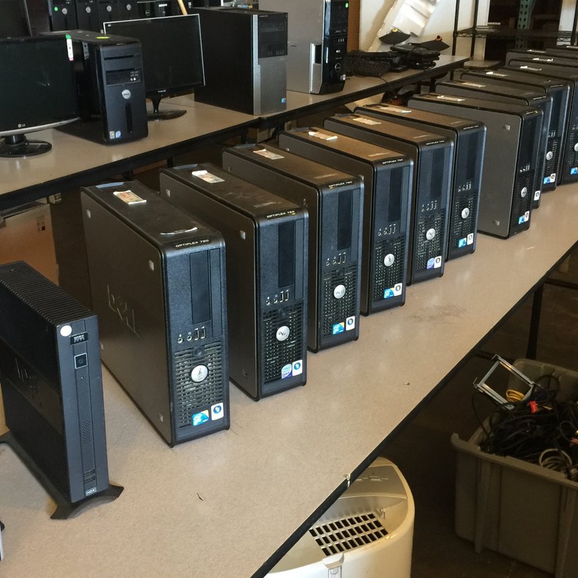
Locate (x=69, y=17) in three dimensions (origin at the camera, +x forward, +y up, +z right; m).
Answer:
(4.08, 1.50, -1.21)

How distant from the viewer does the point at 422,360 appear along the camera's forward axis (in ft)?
4.38

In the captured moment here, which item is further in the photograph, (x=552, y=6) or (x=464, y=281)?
(x=552, y=6)

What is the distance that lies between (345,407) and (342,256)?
25 centimetres

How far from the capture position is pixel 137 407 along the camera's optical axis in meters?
1.18

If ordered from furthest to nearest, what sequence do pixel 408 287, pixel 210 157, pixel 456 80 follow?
1. pixel 210 157
2. pixel 456 80
3. pixel 408 287

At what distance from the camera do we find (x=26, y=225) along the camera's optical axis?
102 inches

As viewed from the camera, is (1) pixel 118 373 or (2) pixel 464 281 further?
(2) pixel 464 281

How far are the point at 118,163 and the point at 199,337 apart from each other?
1619 millimetres

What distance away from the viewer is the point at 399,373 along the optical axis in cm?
129

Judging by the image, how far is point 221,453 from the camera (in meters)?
1.08

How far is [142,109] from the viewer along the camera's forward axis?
271 cm

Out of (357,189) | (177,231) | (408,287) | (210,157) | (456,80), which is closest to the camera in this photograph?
(177,231)

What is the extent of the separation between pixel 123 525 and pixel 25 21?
3115 mm

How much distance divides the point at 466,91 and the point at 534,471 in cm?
102

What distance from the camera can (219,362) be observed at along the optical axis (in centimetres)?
106

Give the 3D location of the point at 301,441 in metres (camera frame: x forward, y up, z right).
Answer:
(1.11, -0.23, 0.02)

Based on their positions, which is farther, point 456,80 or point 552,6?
point 552,6

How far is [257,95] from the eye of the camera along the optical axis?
118 inches

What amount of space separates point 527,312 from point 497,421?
138 centimetres

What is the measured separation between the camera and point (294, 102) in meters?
3.25

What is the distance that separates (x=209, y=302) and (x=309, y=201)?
29cm

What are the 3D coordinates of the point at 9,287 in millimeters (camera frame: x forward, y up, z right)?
(968, 1, -365)
